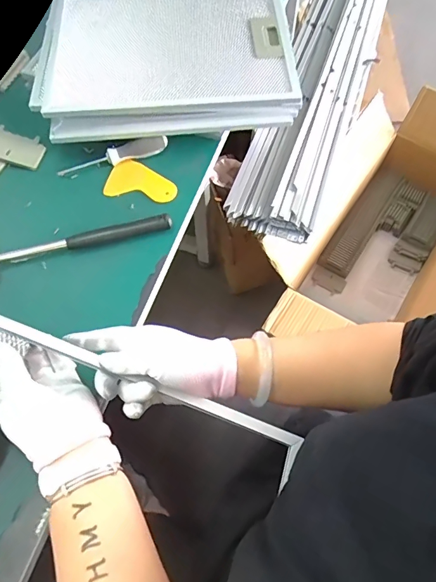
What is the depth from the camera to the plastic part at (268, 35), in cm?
62.0
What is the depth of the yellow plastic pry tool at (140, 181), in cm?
60.5
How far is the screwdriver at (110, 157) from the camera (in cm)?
61.7
